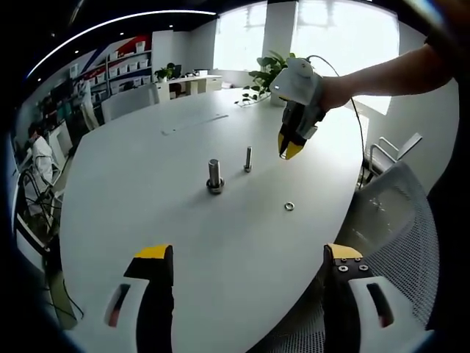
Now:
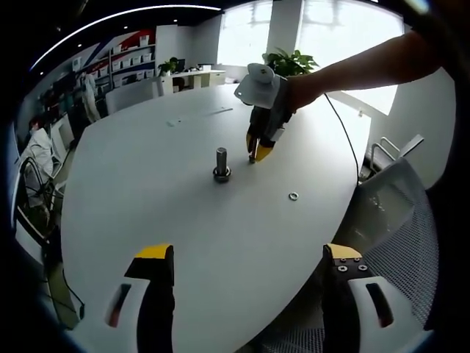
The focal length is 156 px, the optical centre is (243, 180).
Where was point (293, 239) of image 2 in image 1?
[289, 250]
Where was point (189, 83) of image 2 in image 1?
[185, 89]
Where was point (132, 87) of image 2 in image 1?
[129, 93]
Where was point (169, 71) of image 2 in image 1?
[165, 77]
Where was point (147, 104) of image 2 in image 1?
[144, 111]
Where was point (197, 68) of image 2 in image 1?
[194, 74]
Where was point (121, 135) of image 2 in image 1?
[117, 145]
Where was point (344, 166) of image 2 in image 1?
[342, 171]
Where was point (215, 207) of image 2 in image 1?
[210, 219]
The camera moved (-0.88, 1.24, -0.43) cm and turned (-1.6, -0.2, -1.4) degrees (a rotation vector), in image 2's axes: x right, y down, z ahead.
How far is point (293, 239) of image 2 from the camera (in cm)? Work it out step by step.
Same point in image 1: (289, 250)
Lens distortion: too large to triangulate
Depth ≈ 22.5 cm
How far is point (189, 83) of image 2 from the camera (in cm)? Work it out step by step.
Same point in image 1: (185, 89)
Lens distortion: too large to triangulate
Depth ≈ 247.4 cm
